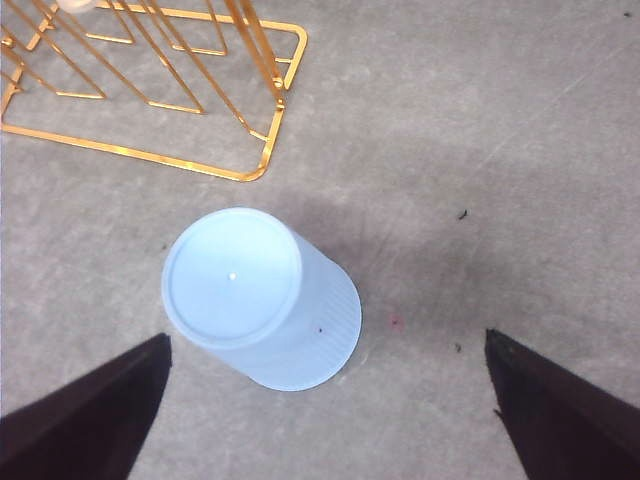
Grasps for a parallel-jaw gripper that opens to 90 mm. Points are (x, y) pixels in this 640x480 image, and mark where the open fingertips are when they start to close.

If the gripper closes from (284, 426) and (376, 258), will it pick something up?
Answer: No

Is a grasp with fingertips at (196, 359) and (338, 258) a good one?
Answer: Yes

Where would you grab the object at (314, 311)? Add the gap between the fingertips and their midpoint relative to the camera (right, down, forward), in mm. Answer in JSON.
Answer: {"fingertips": [[221, 383], [318, 227]], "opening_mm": 79, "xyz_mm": [-25, 28, 199]}

